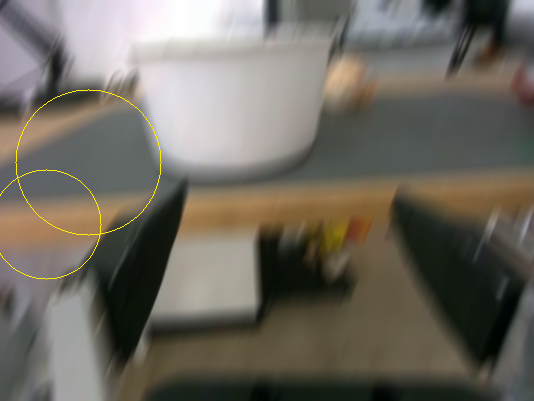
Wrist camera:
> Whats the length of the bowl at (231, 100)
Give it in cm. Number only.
19.0
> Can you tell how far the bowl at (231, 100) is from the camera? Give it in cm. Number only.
23.8
